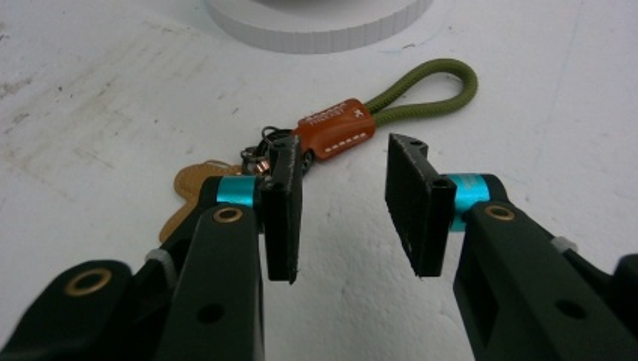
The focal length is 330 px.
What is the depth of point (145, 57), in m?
0.207
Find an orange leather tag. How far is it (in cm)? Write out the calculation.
Pixel: (337, 128)
Edge pixels: (325, 111), (344, 150)
Size in pixels = √((344 - 325)² + (150 - 111)²) = 43 px
Physical size ≈ 2.1 cm
Depth = focal length · physical size / size in pixels = 330 · 2.1 / 43 = 16.1 cm
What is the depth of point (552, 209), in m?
0.138
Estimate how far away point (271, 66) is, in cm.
19.4
